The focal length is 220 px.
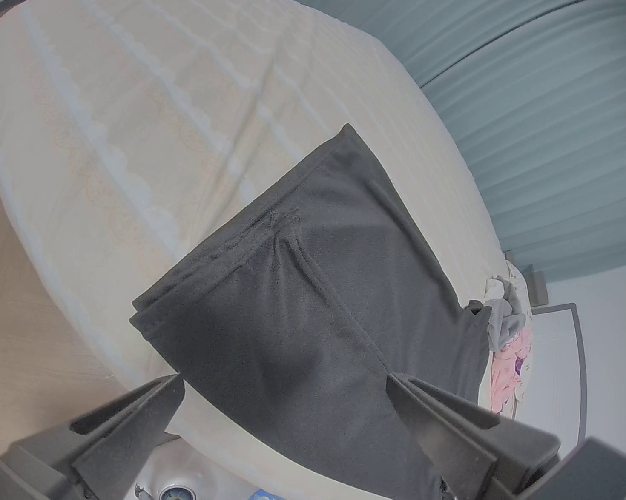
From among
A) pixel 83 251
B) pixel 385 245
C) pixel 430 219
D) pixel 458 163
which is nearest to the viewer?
pixel 83 251

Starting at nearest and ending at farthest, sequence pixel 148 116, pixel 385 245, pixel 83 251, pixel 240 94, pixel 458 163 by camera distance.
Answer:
pixel 83 251
pixel 148 116
pixel 240 94
pixel 385 245
pixel 458 163

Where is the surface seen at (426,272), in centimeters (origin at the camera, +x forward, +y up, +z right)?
(29.8, -2.9, 16.1)

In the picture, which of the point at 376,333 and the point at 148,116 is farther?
the point at 376,333

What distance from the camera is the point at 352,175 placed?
0.241 m

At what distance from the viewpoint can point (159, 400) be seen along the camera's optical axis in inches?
2.34

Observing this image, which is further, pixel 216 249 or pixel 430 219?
pixel 430 219

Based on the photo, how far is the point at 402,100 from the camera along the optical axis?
55.5 cm

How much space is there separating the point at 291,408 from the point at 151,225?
15.2 centimetres

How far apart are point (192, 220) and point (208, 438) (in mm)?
144

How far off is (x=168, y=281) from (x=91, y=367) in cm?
7.1

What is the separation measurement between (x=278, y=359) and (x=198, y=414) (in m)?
0.063

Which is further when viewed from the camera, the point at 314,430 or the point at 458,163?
the point at 458,163

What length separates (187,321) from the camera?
4.21 inches

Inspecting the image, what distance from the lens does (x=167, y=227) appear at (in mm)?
120

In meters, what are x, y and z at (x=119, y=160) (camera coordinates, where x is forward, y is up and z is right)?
(0.107, 0.063, -0.123)

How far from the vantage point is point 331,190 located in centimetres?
21.5

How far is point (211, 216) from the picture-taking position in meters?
0.139

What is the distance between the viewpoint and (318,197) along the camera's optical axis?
0.660 ft

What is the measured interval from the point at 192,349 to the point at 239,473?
108 mm

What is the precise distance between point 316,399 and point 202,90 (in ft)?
0.896

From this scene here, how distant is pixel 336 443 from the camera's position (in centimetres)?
14.0

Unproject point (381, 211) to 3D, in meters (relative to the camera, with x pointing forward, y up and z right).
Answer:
(0.260, 0.047, 0.082)
